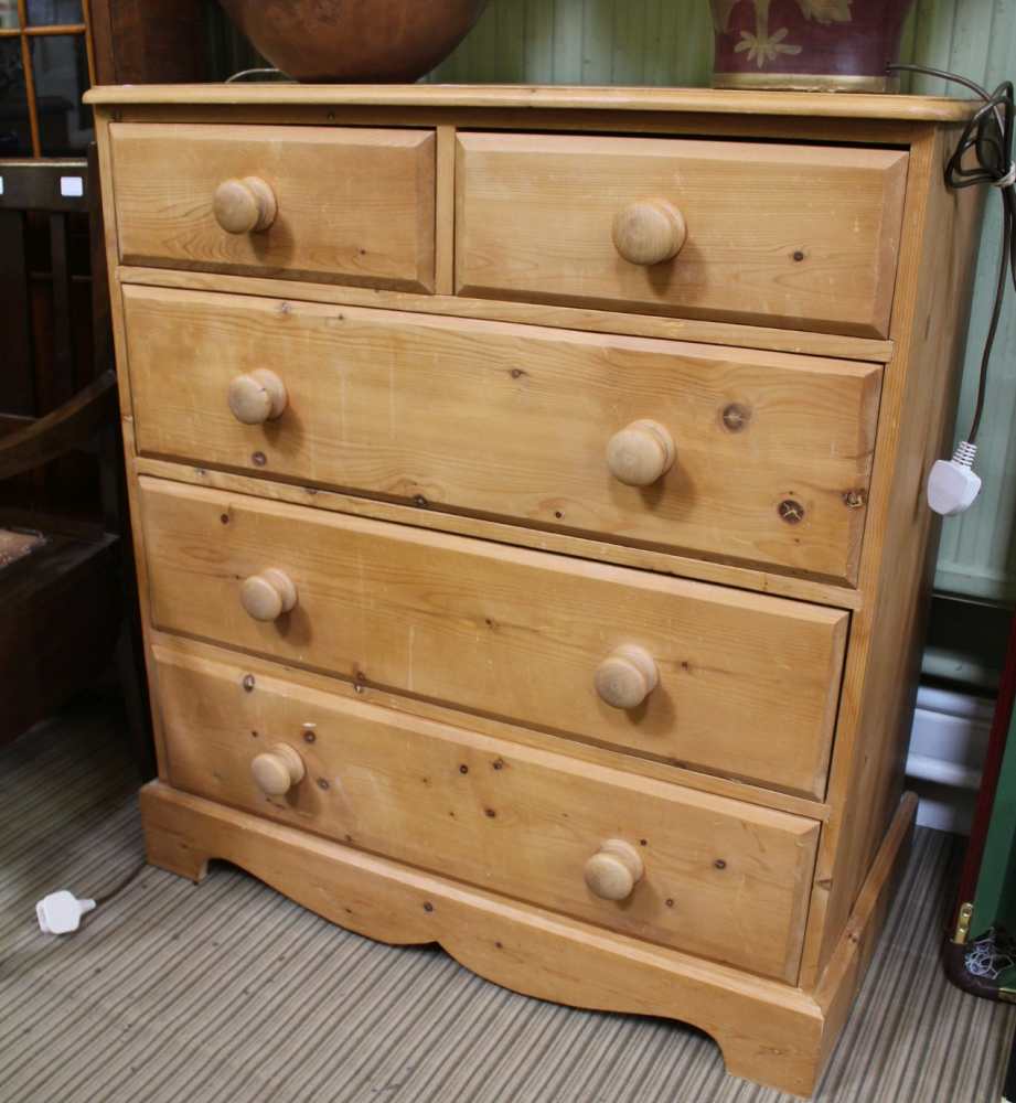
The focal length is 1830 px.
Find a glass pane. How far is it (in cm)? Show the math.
Location: (62, 94)
Opposite edges: (56, 34), (66, 156)
Span in pixels = sqrt((66 - 56)^2 + (156 - 34)^2) = 122 px
True span ≈ 14.4 cm
Depth = focal length * true span / span in pixels = 1830 * 14.4 / 122 = 216.0 cm
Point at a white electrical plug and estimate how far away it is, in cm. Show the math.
Location: (954, 482)
Opposite edges: (942, 515), (969, 443)
Span in pixels = sqrt((969 - 942)^2 + (515 - 443)^2) = 77 px
True span ≈ 6.9 cm
Depth = focal length * true span / span in pixels = 1830 * 6.9 / 77 = 164.0 cm
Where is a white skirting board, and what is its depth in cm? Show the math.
Location: (948, 756)
Opposite edges: (942, 830), (952, 692)
Span in pixels = sqrt((952 - 942)^2 + (830 - 692)^2) = 138 px
True span ≈ 15.9 cm
Depth = focal length * true span / span in pixels = 1830 * 15.9 / 138 = 210.8 cm
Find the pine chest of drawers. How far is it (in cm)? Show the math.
Location: (545, 518)
Opposite edges: (398, 94), (746, 1074)
Span in pixels = sqrt((746 - 398)^2 + (1074 - 94)^2) = 1040 px
True span ≈ 95.8 cm
Depth = focal length * true span / span in pixels = 1830 * 95.8 / 1040 = 168.6 cm
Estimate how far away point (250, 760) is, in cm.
194.1
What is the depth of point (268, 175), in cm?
169.4
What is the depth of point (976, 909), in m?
1.883
